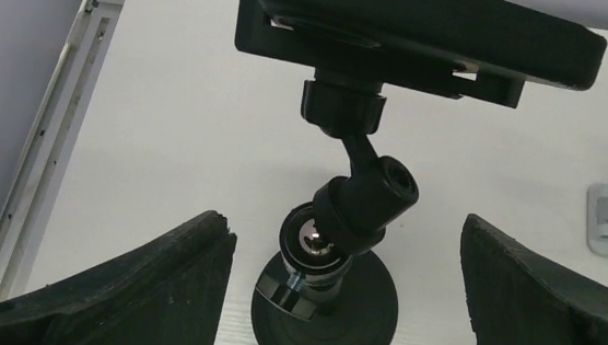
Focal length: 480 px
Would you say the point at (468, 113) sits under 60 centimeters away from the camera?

Yes.

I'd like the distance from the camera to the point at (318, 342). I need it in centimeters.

~34.7 centimeters.

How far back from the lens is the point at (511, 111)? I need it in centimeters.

~43.5 centimeters.

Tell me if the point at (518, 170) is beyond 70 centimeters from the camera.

No.

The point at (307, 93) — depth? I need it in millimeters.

~148 millimeters.

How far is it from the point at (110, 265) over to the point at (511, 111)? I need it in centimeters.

~41.6 centimeters.

